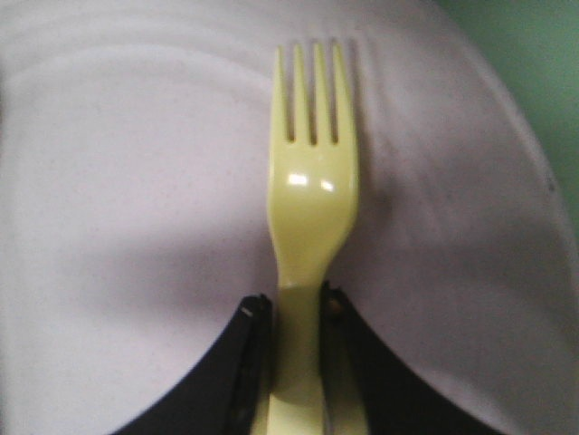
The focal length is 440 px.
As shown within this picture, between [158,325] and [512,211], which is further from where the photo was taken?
[158,325]

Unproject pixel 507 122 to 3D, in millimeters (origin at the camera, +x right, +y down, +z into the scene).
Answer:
(55, -21, 112)

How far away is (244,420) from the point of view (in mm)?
70

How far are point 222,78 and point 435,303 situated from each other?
8.6 cm

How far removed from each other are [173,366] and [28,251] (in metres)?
0.056

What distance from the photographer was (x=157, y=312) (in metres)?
0.135

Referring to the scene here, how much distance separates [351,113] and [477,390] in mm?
81

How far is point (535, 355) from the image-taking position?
0.114 m

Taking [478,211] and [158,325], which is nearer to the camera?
[478,211]

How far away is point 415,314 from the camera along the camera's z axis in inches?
5.03

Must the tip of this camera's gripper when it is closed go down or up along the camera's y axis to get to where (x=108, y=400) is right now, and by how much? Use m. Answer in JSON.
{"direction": "down", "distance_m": 0.029}

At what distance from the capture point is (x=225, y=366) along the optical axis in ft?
0.262

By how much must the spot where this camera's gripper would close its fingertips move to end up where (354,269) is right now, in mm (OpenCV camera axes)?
(16, -14, 11)

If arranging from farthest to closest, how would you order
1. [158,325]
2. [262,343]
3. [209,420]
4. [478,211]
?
[158,325]
[478,211]
[262,343]
[209,420]

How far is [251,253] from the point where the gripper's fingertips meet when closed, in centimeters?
2.6

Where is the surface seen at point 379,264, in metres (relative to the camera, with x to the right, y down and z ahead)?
(0.026, 0.016, 0.127)

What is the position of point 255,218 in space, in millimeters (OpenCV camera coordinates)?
(-9, 3, 128)

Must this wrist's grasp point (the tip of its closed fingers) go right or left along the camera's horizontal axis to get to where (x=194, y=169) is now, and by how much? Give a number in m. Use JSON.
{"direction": "left", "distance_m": 0.029}

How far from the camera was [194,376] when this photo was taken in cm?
7.7

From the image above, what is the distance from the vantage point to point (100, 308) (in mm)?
137

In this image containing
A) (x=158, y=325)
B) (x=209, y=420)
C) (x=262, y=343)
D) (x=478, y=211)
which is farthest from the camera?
(x=158, y=325)

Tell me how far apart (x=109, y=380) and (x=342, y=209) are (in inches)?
3.65

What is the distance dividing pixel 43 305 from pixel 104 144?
2.13 inches

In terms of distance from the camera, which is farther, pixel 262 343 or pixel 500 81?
pixel 500 81

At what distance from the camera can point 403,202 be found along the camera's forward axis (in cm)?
12.2

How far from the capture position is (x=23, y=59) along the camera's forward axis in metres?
0.127

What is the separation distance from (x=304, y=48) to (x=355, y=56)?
13 millimetres
